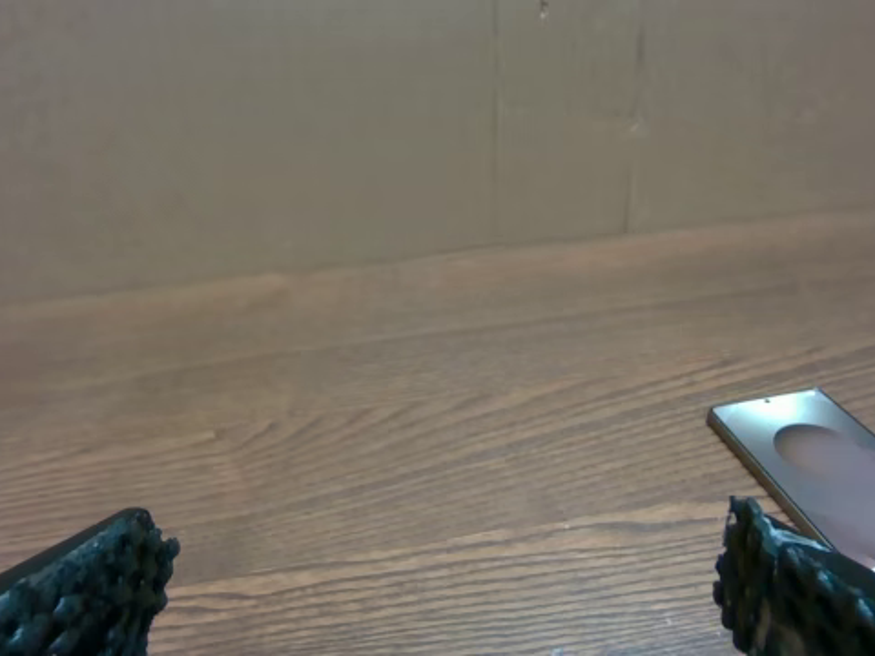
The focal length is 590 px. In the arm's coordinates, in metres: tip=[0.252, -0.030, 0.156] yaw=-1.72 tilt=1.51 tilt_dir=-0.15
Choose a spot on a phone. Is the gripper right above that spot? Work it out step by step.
Phone: pixel (866, 492)
Going straight down, the gripper lands: below the image
Offset right in the image ≈ 0.216 m
Offset up in the image ≈ 0.160 m
Image right, in the arm's axes = (cos(yaw), sin(yaw)) = (cos(-1.72), sin(-1.72)) = (-0.149, -0.989)
Image up, in the arm's axes = (-sin(yaw), cos(yaw)) = (0.989, -0.149)
Move = offset right × image right + offset up × image up = 0.216 × (-0.149, -0.989) + 0.160 × (0.989, -0.149) = (0.126, -0.237) m
Goal = tip + move = (0.252, -0.030) + (0.126, -0.237) = (0.378, -0.267) m
Distance to move = √(0.126² + (-0.237)²) = 0.268 m
Lined up (within 0.02 m)? 0.268 ≥ 0.02, so no
